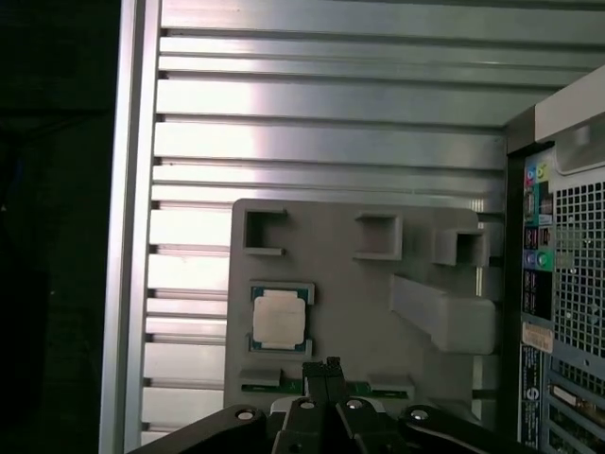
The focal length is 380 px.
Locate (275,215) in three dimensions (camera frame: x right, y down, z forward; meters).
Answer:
(-0.022, -0.014, 0.331)

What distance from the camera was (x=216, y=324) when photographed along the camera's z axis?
33.6 cm

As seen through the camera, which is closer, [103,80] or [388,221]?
[388,221]

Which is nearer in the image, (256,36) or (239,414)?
(239,414)

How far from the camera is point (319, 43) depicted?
1.125 ft

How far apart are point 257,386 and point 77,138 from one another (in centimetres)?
119.1

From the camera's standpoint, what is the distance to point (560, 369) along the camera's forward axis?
27.4cm

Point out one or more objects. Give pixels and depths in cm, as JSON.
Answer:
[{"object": "fixture", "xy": [359, 283], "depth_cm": 32.9}, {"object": "cpu", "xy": [278, 316], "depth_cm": 31.4}]

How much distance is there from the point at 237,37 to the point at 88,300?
1117 millimetres

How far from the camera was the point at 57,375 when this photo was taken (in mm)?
1181

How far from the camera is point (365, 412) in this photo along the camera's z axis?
107 mm

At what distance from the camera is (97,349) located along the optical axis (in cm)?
118.2

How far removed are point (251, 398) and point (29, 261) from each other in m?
1.191

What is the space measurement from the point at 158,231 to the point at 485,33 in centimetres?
35.0

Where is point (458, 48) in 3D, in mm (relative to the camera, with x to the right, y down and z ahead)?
(145, -168, 342)

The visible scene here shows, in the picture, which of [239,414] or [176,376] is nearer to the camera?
[239,414]

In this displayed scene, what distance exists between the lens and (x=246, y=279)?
329mm

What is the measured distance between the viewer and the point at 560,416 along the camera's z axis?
0.915 feet
